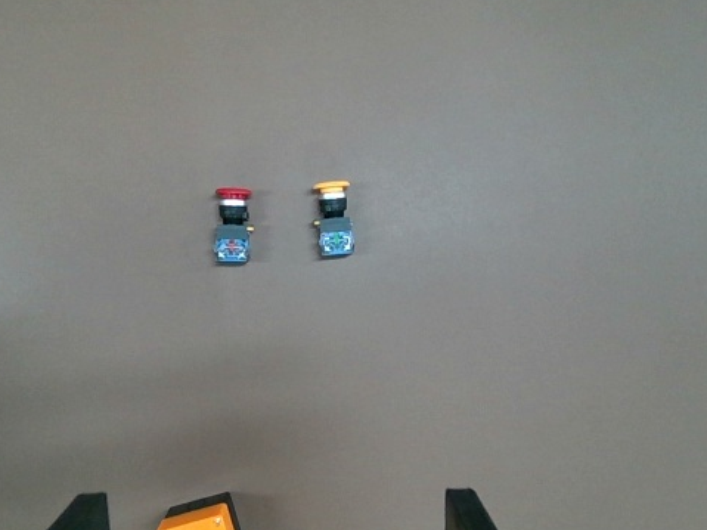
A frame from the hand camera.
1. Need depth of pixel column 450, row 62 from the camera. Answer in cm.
Somewhere near 63.1 cm.
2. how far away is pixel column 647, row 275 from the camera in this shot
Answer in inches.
That's 25.5 in.
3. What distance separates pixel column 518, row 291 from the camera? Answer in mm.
Looks like 636 mm.
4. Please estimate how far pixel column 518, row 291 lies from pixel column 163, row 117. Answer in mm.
About 429 mm, straight-line.
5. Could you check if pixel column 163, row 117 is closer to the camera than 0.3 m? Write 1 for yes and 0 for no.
0
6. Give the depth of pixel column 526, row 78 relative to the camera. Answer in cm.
About 63.8 cm.
